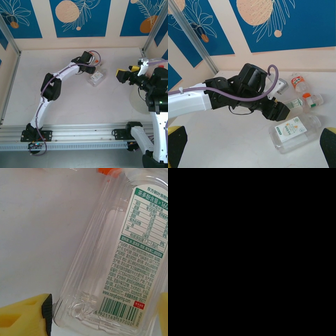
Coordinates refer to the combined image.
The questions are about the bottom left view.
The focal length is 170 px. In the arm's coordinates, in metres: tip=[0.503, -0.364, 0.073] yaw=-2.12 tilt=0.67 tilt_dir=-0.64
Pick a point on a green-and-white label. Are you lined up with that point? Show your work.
Green-and-white label: at (136, 266)
Going straight down, the gripper lands at: (105, 302)
Error right in the picture ≈ 0.016 m
Error up in the picture ≈ 0.019 m
Picture right, in the arm's axes = (cos(yaw), sin(yaw)) = (cos(-2.12), sin(-2.12)) = (-0.522, -0.853)
Picture up, in the arm's axes = (-sin(yaw), cos(yaw)) = (0.853, -0.522)
Move = error right · picture right + error up · picture up = 0.016 · (-0.522, -0.853) + 0.019 · (0.853, -0.522) = (0.008, -0.024) m
New position = tip + move = (0.503, -0.364) + (0.008, -0.024) = (0.511, -0.388) m
Distance to move = √(0.008² + (-0.024)²) = 0.025 m
Lined up (within 0.02 m)? 0.025 ≥ 0.02, so no
